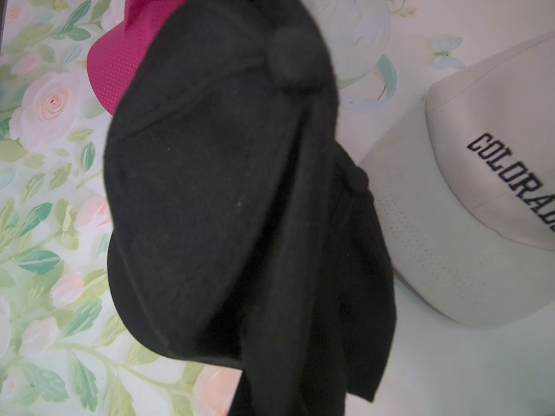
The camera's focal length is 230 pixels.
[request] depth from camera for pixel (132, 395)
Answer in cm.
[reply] 20cm
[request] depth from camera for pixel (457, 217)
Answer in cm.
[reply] 21cm
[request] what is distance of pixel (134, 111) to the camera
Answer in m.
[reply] 0.08m
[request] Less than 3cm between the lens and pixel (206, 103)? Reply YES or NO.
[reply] NO
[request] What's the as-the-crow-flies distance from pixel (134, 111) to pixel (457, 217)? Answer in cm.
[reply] 25cm
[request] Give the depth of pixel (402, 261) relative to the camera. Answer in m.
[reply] 0.21m
